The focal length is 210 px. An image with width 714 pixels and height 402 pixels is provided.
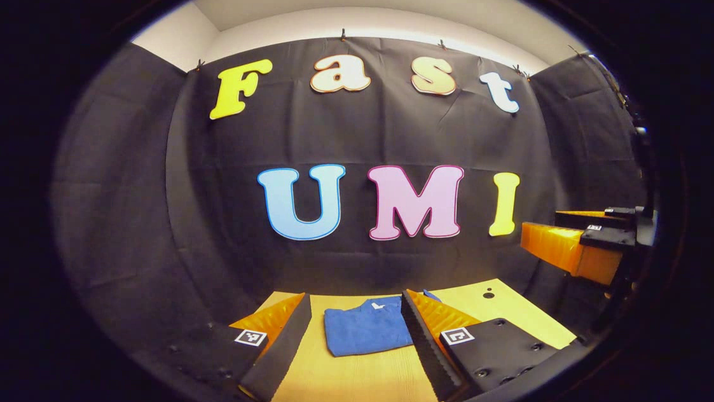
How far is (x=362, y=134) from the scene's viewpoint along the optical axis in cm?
68.6

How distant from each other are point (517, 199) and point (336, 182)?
774 millimetres

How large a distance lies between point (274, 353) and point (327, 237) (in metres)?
0.69

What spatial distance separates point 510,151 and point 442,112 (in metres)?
0.35

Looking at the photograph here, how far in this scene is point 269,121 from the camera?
68.1 centimetres

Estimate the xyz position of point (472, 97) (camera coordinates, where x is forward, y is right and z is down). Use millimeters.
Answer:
(622, 465, -476)

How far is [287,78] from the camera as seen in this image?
0.65 m

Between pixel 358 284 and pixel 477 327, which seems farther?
pixel 358 284

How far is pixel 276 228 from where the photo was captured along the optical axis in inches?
28.77

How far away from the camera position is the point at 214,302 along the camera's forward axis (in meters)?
0.66

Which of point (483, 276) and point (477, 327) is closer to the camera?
point (477, 327)

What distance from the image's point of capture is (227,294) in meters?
0.73

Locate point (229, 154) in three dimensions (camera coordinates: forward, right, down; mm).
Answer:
(694, -517, -218)

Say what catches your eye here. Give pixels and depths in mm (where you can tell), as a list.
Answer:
- blue garment [363,332]: 474 mm
- bench [355,380]

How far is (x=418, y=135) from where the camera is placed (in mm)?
670

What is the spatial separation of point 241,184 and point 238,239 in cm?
26.6

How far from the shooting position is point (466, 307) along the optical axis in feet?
1.92
